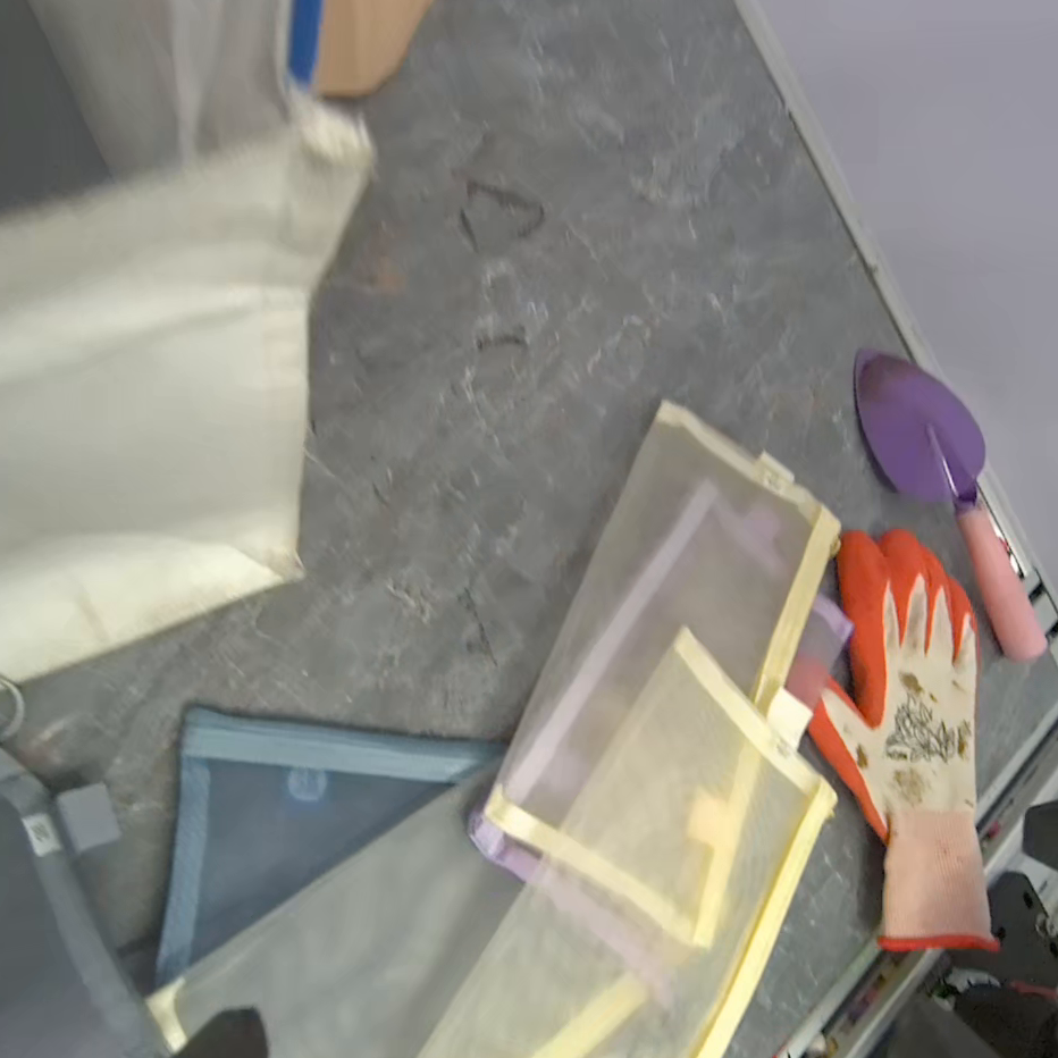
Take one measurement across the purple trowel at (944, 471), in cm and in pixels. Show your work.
Real size ≈ 18.7 cm
Opposite edges: (870, 351), (1036, 619)
Size in the image = sqrt((1036 - 870)^2 + (619 - 351)^2) = 315 px
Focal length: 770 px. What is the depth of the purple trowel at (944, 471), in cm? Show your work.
Depth = focal length * real size / size in the image = 770 * 18.7 / 315 = 45.7 cm
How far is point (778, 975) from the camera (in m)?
0.39
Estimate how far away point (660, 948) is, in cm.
33.5
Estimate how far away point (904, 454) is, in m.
0.47
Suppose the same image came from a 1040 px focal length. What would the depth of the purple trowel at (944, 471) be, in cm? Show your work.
Depth = focal length * real size / size in the image = 1040 * 18.7 / 315 = 61.7 cm
